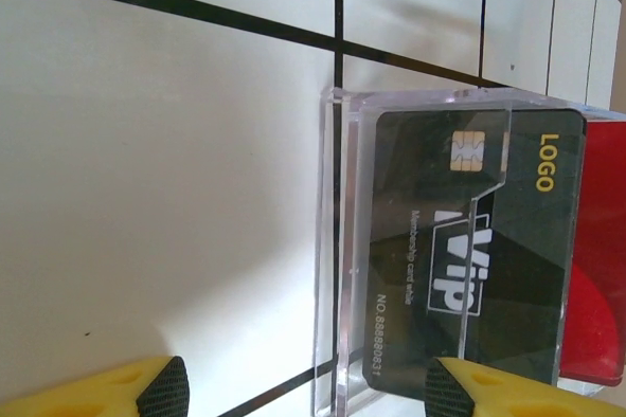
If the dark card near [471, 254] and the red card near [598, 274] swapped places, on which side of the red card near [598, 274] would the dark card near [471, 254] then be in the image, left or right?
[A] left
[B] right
B
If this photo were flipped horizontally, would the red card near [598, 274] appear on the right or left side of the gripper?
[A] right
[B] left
B
